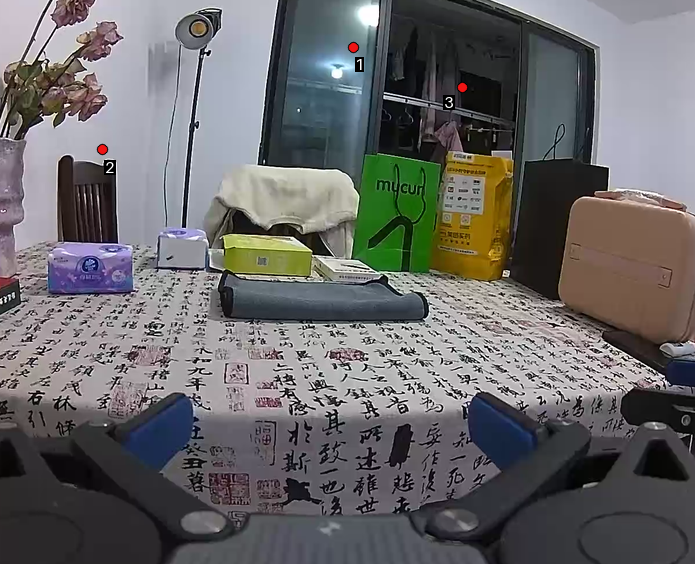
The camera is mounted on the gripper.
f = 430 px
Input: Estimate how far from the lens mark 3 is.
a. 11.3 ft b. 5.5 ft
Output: a. 11.3 ft
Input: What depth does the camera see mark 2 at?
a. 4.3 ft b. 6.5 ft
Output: a. 4.3 ft
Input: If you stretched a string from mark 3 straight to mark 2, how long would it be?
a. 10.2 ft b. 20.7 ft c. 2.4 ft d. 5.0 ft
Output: a. 10.2 ft
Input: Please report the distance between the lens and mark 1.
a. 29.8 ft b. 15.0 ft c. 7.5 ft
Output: c. 7.5 ft
